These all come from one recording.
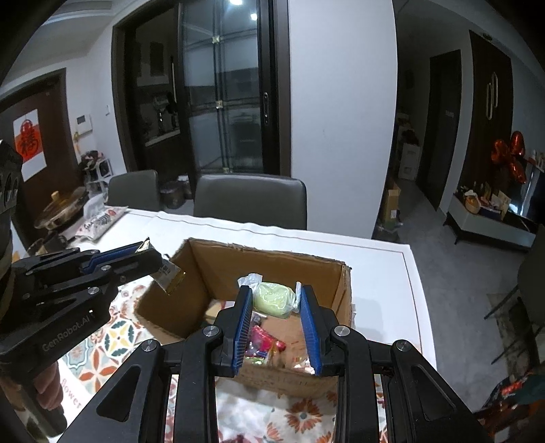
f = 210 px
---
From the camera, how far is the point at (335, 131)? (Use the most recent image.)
Around 1044 millimeters.
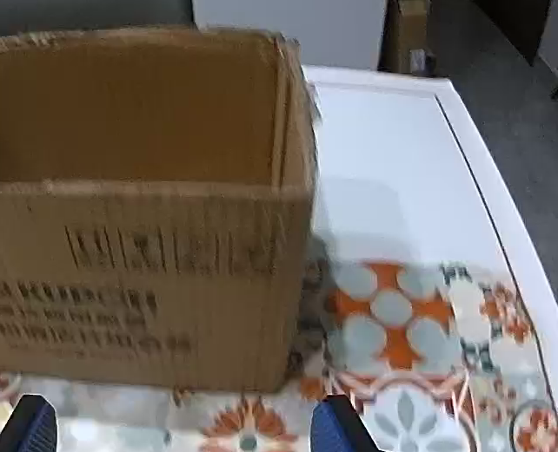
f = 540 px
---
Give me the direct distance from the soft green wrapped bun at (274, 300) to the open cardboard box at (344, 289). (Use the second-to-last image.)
Around 145 millimeters.
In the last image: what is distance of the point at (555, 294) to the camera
Around 1357 millimeters.
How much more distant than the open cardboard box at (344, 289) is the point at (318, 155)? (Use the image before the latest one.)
Around 928 millimeters.
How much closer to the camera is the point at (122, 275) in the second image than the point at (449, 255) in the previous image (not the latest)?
1209 millimeters.
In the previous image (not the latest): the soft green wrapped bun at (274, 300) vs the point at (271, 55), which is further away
The point at (271, 55).
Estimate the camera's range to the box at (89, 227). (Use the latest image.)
Around 195 millimeters.
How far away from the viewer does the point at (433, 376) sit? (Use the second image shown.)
Around 314 millimeters.
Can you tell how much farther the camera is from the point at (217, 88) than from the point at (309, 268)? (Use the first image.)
Around 856 millimeters.
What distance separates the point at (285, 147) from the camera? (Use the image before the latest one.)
Around 1182 millimeters.
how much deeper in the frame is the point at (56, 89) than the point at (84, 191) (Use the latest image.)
Around 123 millimeters.
